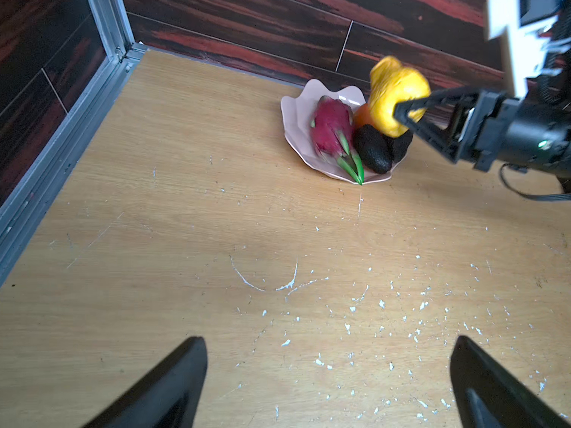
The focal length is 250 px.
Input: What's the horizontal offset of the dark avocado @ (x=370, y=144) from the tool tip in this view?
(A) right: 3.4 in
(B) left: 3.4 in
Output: A
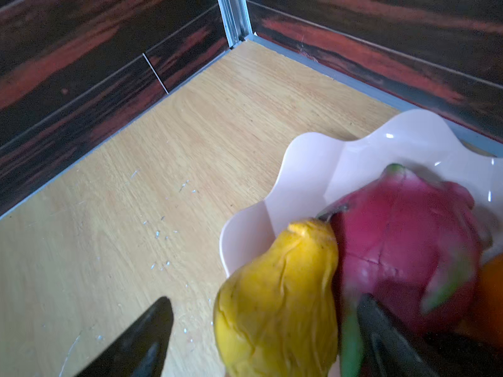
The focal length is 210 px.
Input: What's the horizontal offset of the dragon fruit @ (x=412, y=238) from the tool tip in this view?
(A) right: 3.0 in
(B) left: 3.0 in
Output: A
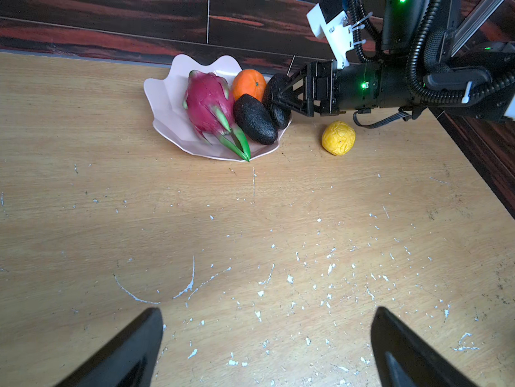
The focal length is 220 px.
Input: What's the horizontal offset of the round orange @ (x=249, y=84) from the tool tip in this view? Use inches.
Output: left: 0.7 in
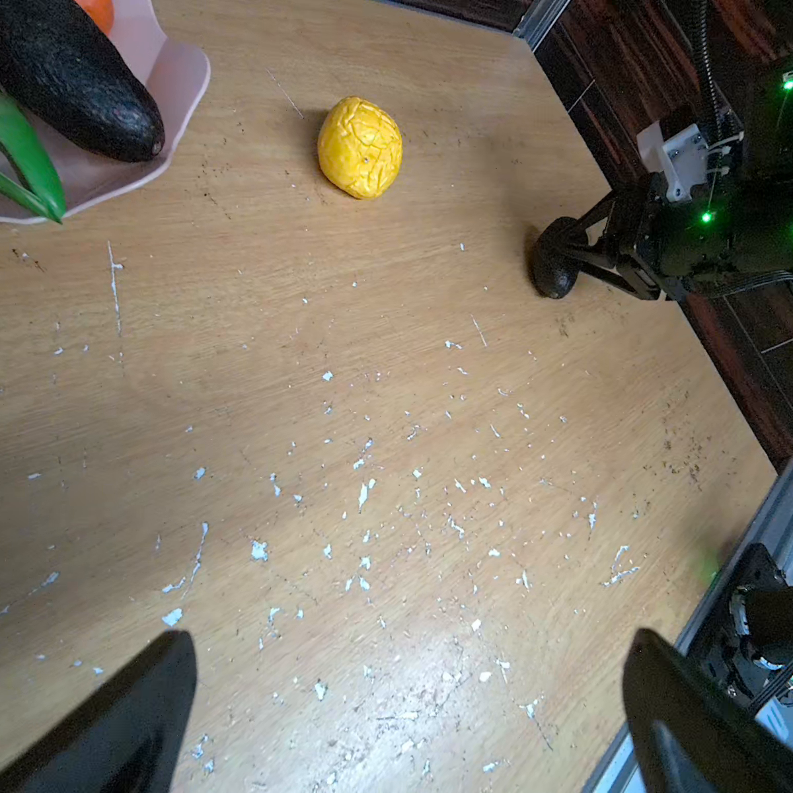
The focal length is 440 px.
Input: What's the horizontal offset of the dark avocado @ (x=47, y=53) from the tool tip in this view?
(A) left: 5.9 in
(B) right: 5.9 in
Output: A
